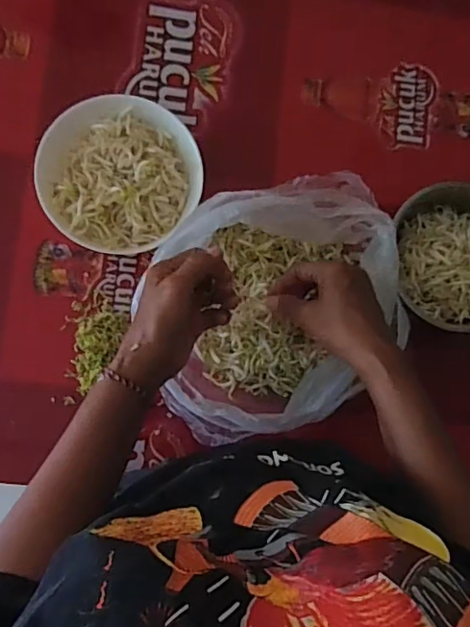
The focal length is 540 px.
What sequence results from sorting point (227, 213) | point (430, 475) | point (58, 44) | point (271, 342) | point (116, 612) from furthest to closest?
point (58, 44)
point (271, 342)
point (227, 213)
point (430, 475)
point (116, 612)

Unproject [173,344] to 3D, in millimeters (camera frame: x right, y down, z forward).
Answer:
(-46, 24, 402)

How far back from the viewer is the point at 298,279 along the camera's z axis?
451mm

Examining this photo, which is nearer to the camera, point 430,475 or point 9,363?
point 430,475

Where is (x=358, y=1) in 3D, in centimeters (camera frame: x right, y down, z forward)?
(13.4, -33.3, 61.1)

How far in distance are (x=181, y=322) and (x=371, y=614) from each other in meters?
0.237

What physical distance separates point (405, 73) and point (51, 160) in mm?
379

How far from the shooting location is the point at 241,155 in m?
0.559

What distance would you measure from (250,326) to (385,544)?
0.264 metres

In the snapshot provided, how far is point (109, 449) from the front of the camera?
0.367 meters

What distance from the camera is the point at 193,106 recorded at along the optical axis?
1.856ft

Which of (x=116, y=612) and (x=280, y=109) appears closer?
(x=116, y=612)

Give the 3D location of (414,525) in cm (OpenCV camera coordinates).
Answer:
(9.6, 11.3, 28.0)

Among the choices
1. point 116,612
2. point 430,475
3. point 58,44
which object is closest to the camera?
point 116,612

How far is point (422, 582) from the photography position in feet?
0.781

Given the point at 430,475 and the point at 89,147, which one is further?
the point at 89,147

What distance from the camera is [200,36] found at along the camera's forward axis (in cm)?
58.3

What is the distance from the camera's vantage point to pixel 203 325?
0.438 metres

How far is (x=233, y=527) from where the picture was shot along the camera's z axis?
29.5 centimetres

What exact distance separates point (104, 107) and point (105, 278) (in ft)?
0.504

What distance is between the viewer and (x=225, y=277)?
0.421m

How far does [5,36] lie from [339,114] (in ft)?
1.128

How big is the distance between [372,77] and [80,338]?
406mm
